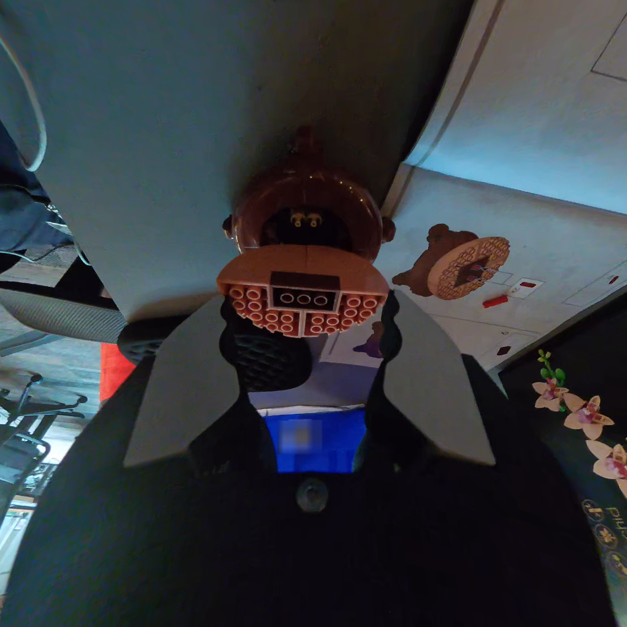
depth to the spot at pixel column 224, row 248 (cm):
17
the round salmon-coloured brick plate at column 304, row 261 camera distance (cm):
13
the spot at pixel column 228, row 256 z distance from camera (cm):
18
front-most of the spot at pixel column 17, row 207, the grey table at column 152, row 136:
grey table at column 152, row 136
the spot at pixel column 300, row 26 distance to camera (cm):
10
farther one between the spot at pixel column 265, row 69 and the spot at pixel column 344, row 361:
spot at pixel column 344, row 361
the spot at pixel column 373, row 27 camera distance (cm):
9
est. distance the grey table at column 152, row 136 to the round salmon-coloured brick plate at column 304, row 261 (cm):
9
